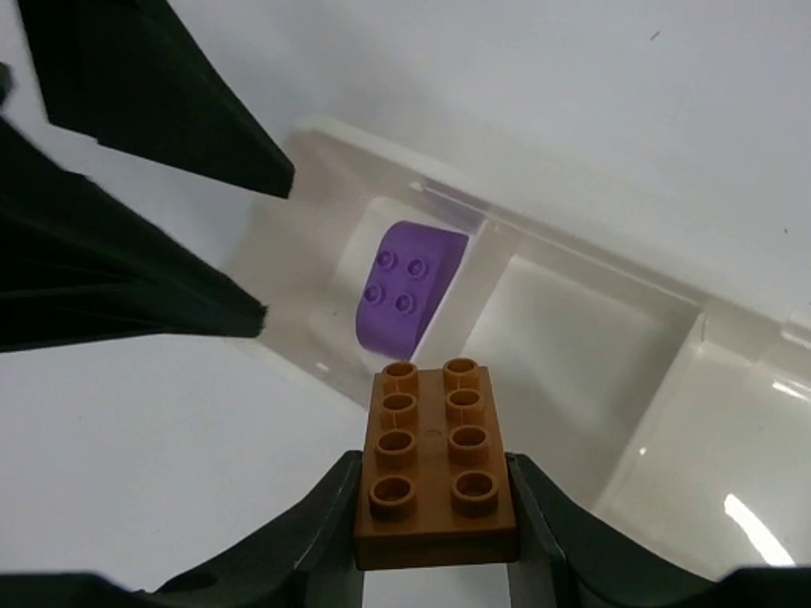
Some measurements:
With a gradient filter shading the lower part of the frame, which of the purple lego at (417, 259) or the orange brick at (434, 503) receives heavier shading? The orange brick.
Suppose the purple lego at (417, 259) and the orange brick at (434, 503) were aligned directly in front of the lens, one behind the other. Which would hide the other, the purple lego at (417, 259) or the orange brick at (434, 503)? The orange brick.
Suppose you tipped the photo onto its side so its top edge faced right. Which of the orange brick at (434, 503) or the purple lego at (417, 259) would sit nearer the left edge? The orange brick.
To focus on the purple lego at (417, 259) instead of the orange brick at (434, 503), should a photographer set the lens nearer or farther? Farther.
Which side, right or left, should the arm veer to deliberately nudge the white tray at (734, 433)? Right.
